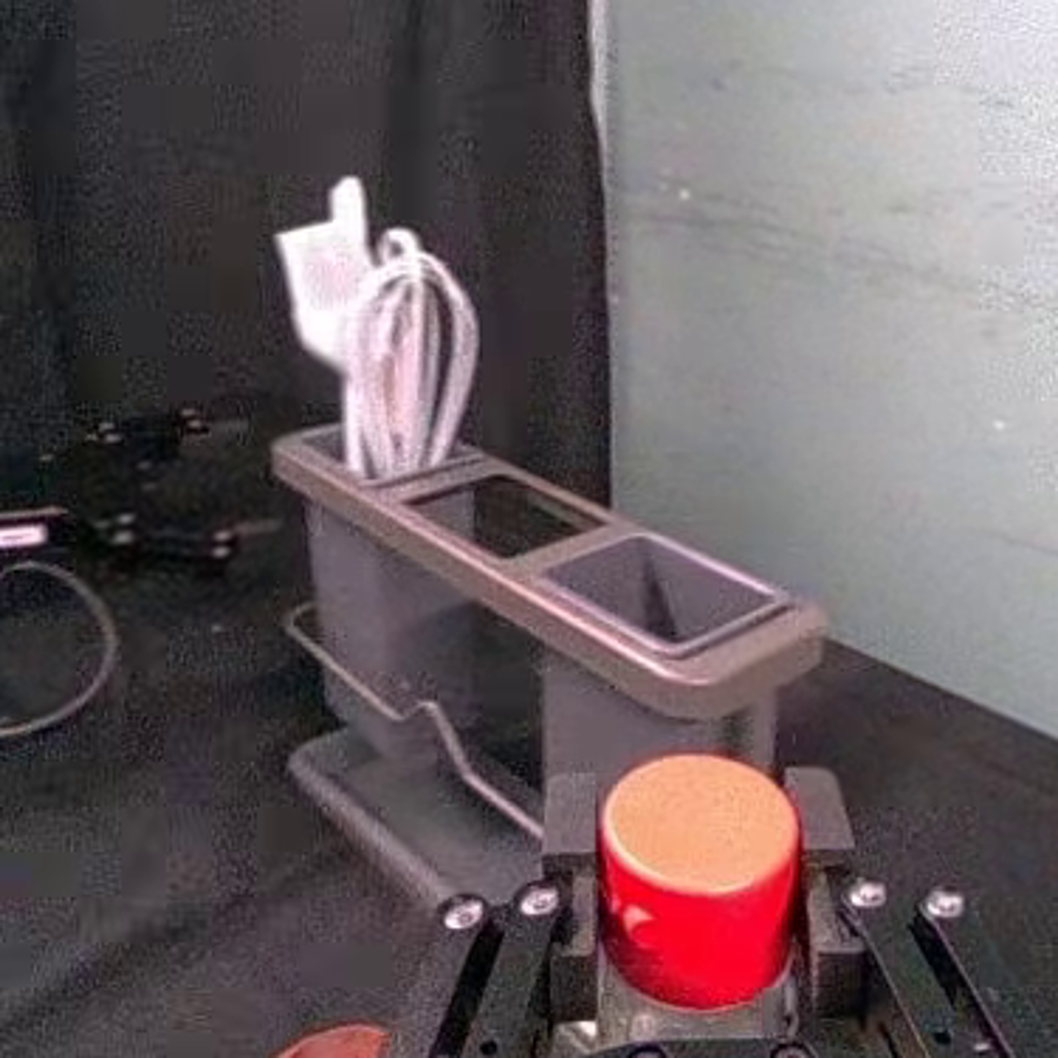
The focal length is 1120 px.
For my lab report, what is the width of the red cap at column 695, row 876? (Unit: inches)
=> I'd say 1.0 in.
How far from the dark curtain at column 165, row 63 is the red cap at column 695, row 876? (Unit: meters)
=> 0.895 m or so.
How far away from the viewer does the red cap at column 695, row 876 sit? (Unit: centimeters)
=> 13.4 cm or so.
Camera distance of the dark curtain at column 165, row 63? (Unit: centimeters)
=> 88.0 cm.
